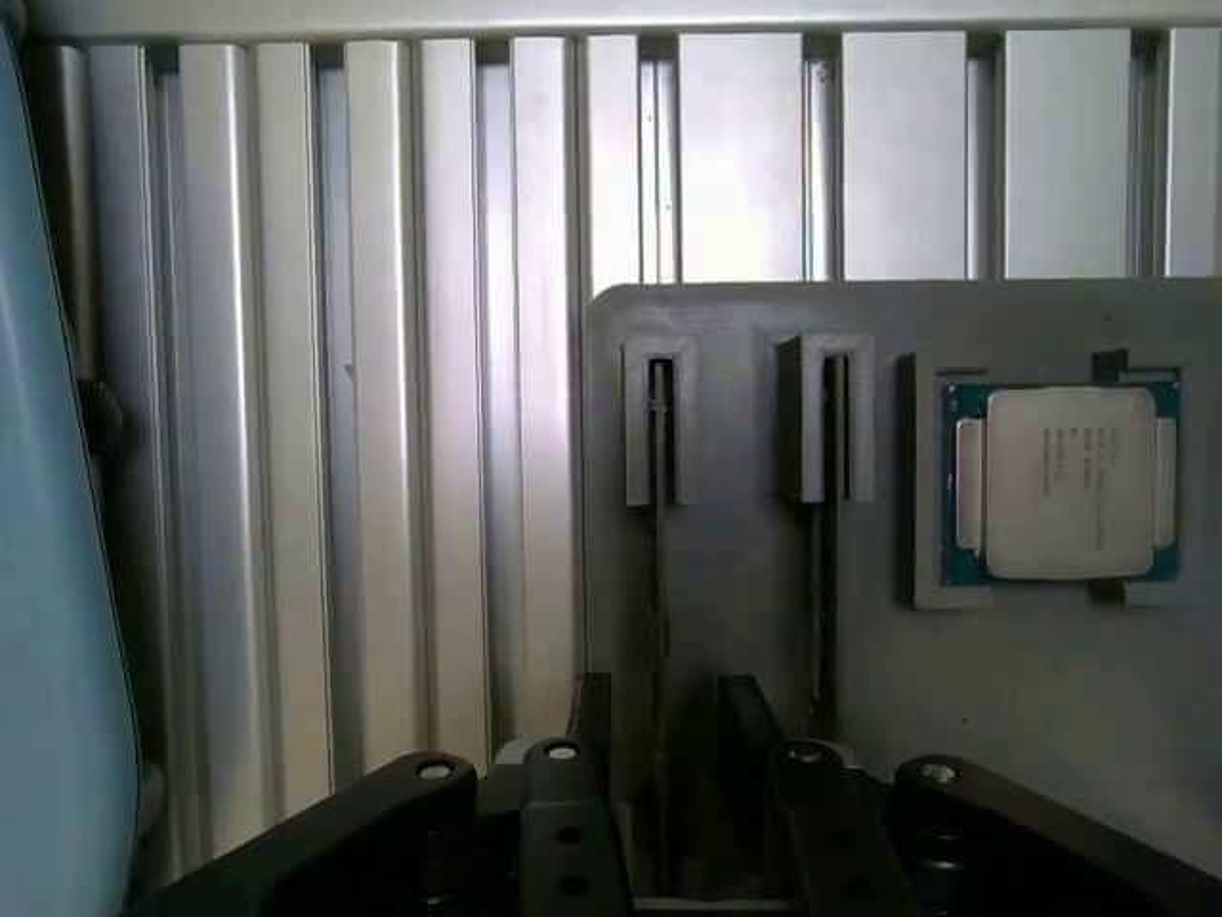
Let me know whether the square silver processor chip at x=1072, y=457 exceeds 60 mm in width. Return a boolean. false
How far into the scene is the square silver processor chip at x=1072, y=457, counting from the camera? Around 6.4 in.
